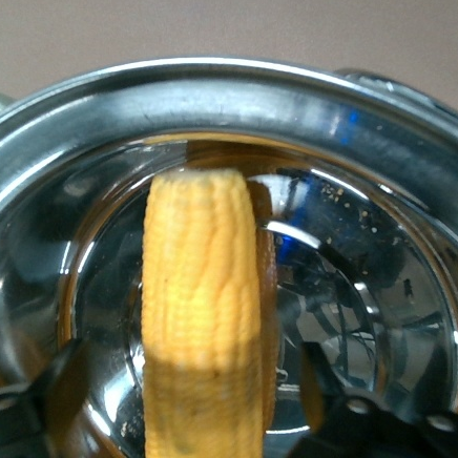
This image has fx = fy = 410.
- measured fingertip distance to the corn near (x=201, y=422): 31 mm
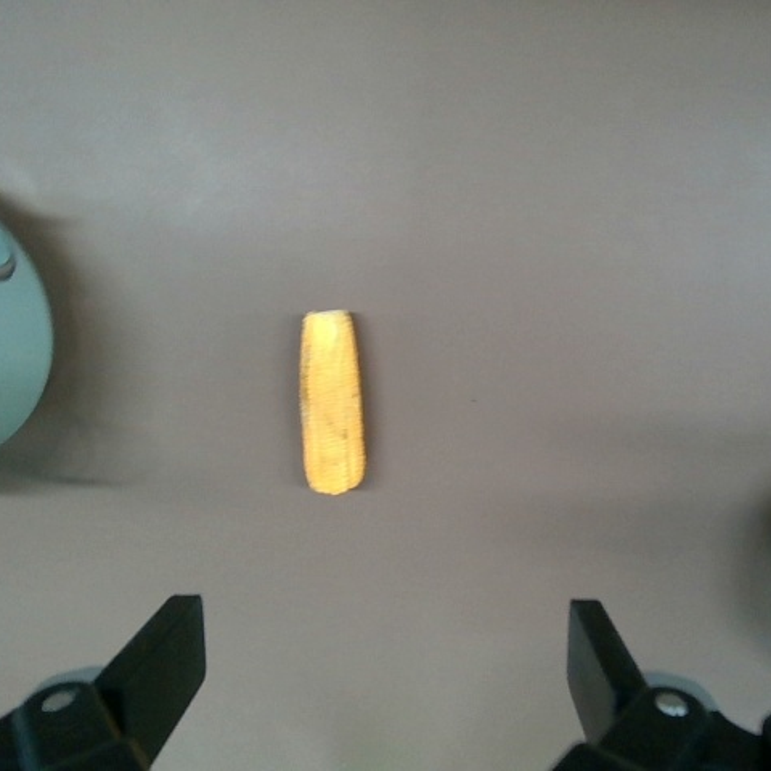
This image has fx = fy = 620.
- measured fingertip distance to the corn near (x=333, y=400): 358 mm
